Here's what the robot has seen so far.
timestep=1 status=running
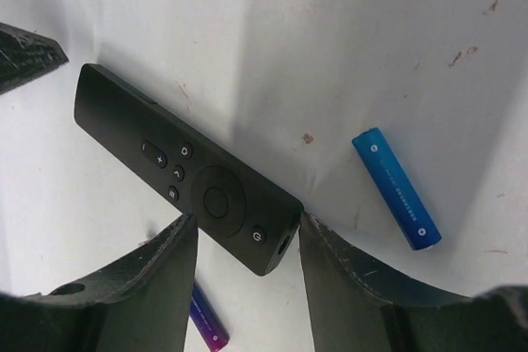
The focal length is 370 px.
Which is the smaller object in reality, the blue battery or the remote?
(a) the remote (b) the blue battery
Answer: (b) the blue battery
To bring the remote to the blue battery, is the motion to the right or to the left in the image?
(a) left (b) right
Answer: (b) right
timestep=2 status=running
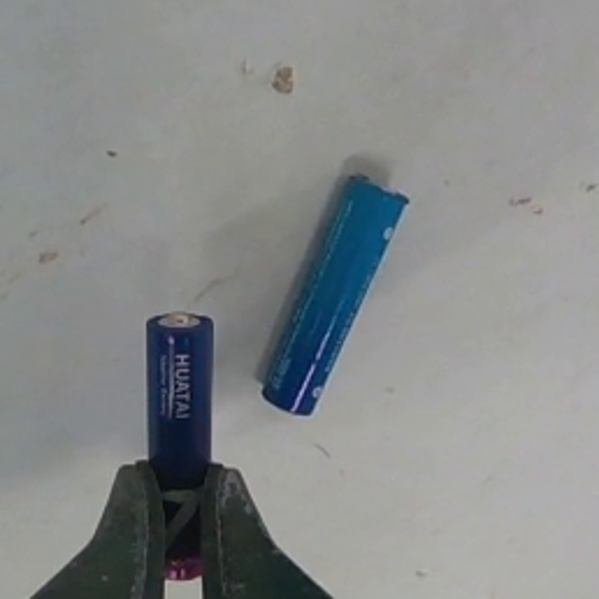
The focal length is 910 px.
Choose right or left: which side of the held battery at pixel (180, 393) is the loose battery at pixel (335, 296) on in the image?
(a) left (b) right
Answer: (b) right
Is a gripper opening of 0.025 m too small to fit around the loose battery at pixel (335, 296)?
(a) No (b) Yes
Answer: (a) No
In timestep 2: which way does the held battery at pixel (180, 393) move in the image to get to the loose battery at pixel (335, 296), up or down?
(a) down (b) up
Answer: (b) up
